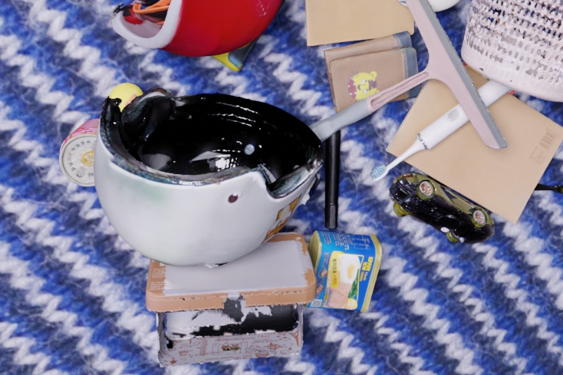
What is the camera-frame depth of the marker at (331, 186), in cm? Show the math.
Edge pixels: (333, 134), (330, 229)
Physical span across the line of sight ≈ 12.5 cm
Span in pixels = √((333 - 330)² + (229 - 134)²) = 95 px
Focal length ≈ 700 px
Depth = focal length · physical span / span in pixels = 700 · 12.5 / 95 = 92.1 cm
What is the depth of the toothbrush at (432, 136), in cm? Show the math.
Edge pixels: (372, 179), (502, 84)
Physical span across the line of sight ≈ 20.7 cm
Span in pixels = √((502 - 372)² + (179 - 84)²) = 161 px
Depth = focal length · physical span / span in pixels = 700 · 20.7 / 161 = 90.0 cm
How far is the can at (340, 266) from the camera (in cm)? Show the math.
Edge pixels: (345, 233), (345, 309)
Physical span across the line of sight ≈ 9.9 cm
Span in pixels = 309 - 233 = 76 px
Depth = focal length · physical span / span in pixels = 700 · 9.9 / 76 = 91.2 cm
